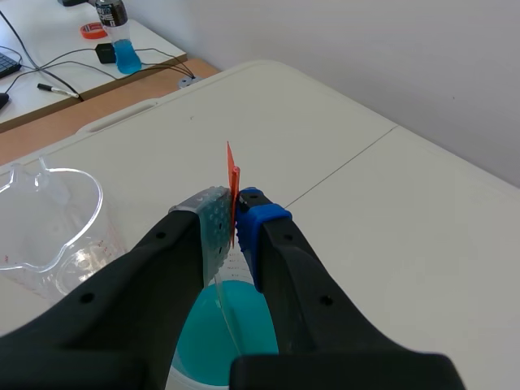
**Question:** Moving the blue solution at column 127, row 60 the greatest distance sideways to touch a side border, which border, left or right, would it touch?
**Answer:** right

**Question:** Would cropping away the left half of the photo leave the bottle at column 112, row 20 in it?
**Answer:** no

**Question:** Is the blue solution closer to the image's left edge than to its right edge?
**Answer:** yes

